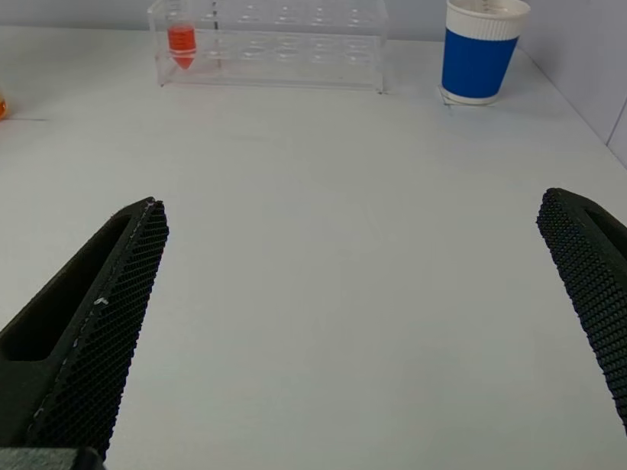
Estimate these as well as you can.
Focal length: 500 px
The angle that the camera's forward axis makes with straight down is 51 deg.
